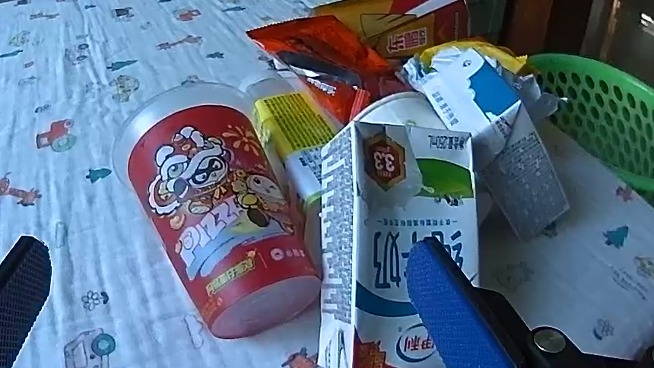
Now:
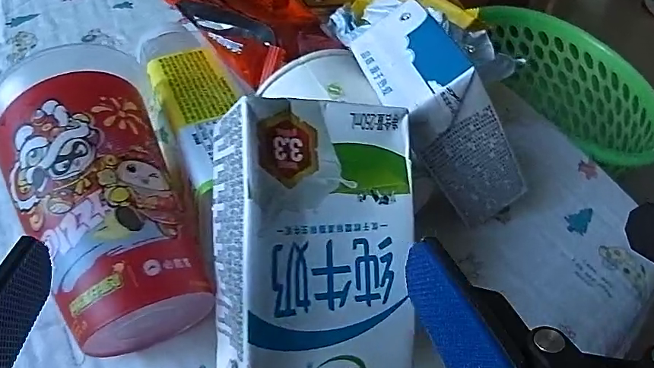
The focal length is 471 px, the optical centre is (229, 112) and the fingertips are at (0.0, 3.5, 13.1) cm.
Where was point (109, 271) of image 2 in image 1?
[243, 257]
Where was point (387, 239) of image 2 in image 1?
[457, 232]
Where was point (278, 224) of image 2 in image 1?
[378, 217]
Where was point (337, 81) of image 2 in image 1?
[412, 117]
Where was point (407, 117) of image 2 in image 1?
[470, 140]
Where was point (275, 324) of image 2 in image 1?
[376, 293]
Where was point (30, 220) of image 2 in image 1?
[170, 221]
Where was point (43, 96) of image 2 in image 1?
[180, 123]
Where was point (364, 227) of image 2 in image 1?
[440, 222]
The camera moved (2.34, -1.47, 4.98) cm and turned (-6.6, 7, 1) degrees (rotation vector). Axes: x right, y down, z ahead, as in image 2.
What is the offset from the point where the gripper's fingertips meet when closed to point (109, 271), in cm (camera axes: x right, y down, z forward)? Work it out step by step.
In image 1: (243, 257)
Lens distortion: too large to triangulate
Estimated depth: about 14.9 cm
Right of the camera: about -4.1 cm
Down from the camera: about 5.4 cm
From the fingertips = (right, down, depth) - fingertips = (-4.1, 5.4, 14.9) - (0.0, 3.5, 13.1) = (-4.1, 1.9, 1.8) cm
Would closing now pinch that exact spot? no
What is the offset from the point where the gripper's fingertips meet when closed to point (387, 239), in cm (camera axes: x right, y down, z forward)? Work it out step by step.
In image 1: (457, 232)
Lens distortion: too large to triangulate
Estimated depth: about 15.1 cm
Right of the camera: about 5.4 cm
Down from the camera: about 4.4 cm
From the fingertips = (right, down, depth) - fingertips = (5.4, 4.4, 15.1) - (0.0, 3.5, 13.1) = (5.4, 0.9, 2.0) cm
Would closing now pinch that exact spot? no
